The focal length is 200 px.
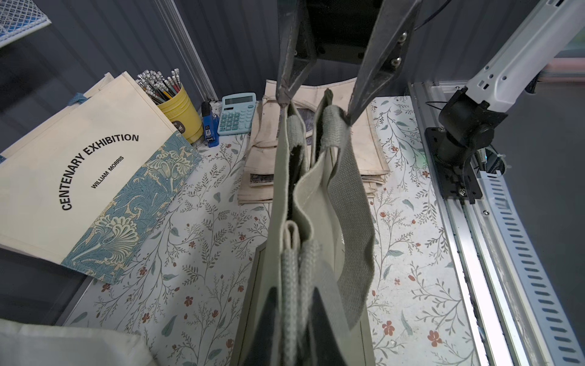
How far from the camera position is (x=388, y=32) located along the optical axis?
0.12 metres

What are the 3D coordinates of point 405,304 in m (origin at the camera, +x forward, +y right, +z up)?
(0.334, 0.184, -0.186)

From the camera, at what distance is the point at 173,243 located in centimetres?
45.9

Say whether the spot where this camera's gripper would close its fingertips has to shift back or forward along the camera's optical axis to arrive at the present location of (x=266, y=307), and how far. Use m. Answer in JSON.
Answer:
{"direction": "back", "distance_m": 0.026}

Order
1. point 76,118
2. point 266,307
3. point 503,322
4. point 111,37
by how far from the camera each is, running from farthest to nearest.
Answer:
point 111,37, point 76,118, point 503,322, point 266,307

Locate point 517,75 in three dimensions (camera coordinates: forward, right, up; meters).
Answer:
(0.306, 0.337, 0.150)

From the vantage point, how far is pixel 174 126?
0.53 m

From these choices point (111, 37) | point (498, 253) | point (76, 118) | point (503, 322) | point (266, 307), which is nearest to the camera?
point (266, 307)

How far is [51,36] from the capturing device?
0.39 m

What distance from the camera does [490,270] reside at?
0.34 m

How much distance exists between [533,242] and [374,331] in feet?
1.04

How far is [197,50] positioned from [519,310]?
3.242 ft

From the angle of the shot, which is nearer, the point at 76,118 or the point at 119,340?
the point at 119,340

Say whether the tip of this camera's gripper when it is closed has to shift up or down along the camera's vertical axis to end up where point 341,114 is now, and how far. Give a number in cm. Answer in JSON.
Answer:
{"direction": "up", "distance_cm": 9.4}

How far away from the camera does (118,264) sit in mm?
435

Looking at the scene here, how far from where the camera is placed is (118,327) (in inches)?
14.83

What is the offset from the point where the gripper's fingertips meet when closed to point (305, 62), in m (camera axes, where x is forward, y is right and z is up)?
(0.071, 0.010, 0.142)

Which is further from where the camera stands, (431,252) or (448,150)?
(448,150)

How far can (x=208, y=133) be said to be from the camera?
614mm

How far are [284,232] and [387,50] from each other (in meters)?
0.12

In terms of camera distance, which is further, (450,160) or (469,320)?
(450,160)

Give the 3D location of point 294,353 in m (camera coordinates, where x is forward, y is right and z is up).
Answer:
(0.065, 0.000, -0.051)

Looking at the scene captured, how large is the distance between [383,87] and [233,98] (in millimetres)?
636

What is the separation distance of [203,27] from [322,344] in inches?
32.32

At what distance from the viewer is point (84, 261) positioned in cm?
38.6

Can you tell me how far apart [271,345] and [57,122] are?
1.772ft

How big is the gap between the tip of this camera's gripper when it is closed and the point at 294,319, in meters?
0.03
